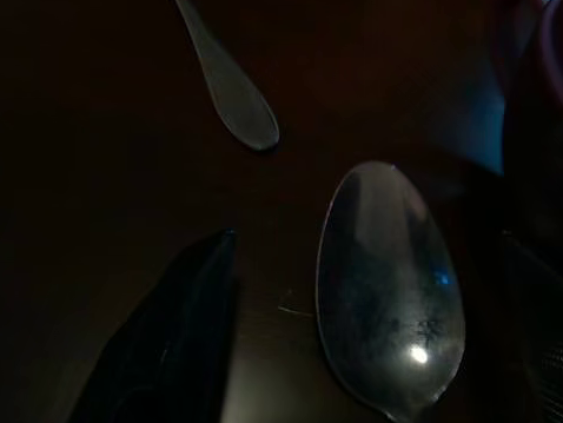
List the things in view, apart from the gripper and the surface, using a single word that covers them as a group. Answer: Cutlery
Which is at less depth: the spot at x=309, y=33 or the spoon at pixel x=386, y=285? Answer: the spoon at pixel x=386, y=285
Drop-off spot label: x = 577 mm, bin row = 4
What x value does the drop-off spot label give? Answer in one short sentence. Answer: The label gives an x value of 577 mm.
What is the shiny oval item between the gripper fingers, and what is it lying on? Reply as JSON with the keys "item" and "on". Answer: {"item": "spoon", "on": "dark brown surface"}
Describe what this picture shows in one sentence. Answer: A dimly lit photo shows a shiny metal spoon between dark gripper fingers, with the end of a metal handle further away and part of a dark rounded object at the upper right.
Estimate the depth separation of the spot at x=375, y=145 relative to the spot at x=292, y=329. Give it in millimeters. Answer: around 23 millimetres
